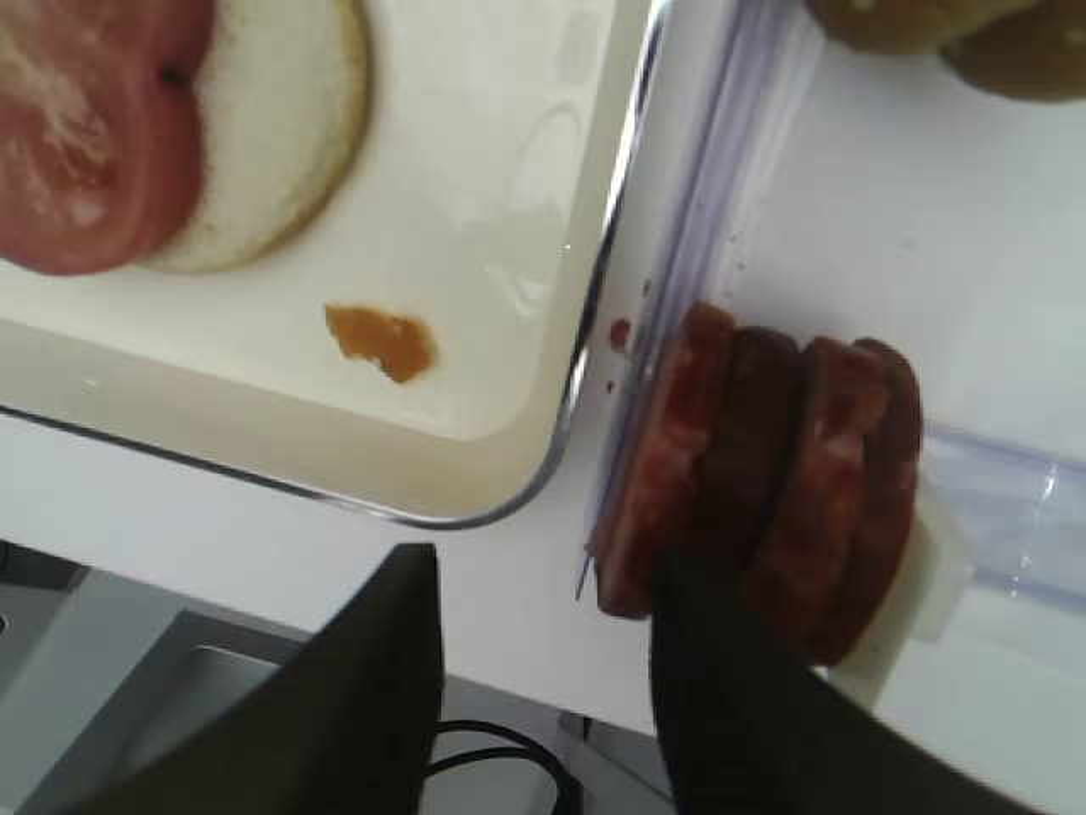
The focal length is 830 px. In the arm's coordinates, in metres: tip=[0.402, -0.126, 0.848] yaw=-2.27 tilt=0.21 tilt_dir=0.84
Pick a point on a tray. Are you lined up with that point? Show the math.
Tray: pixel (469, 216)
Where the gripper would land: (615, 401)
Offset right in the picture ≈ -0.033 m
Offset up in the picture ≈ 0.042 m
Picture right, in the arm's axes = (cos(yaw), sin(yaw)) = (cos(-2.27), sin(-2.27)) = (-0.644, -0.765)
Picture up, in the arm's axes = (-sin(yaw), cos(yaw)) = (0.765, -0.644)
Move = offset right × picture right + offset up × picture up = -0.033 × (-0.644, -0.765) + 0.042 × (0.765, -0.644) = (0.053, -0.002) m
New position = tip + move = (0.402, -0.126) + (0.053, -0.002) = (0.455, -0.128) m
Length of the move = √(0.053² + (-0.002)²) = 0.053 m
Lined up (within 0.02 m)? 0.053 ≥ 0.02, so no
